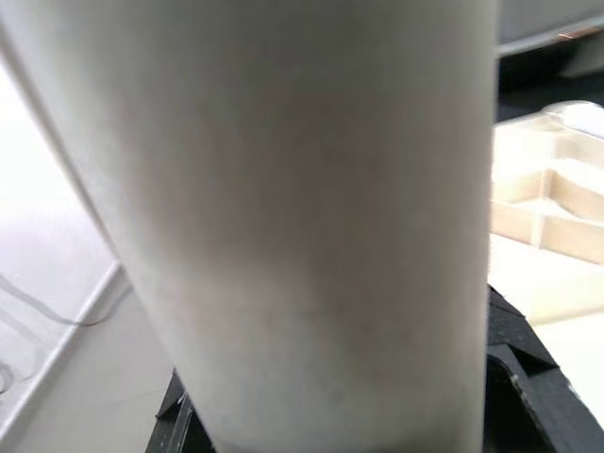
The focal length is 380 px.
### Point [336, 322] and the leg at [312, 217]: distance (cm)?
1.5cm

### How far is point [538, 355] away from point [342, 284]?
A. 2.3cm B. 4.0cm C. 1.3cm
B

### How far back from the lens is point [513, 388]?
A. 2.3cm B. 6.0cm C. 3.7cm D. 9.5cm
B

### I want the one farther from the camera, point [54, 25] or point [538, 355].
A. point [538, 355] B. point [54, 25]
A

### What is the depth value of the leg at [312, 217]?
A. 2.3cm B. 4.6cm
B

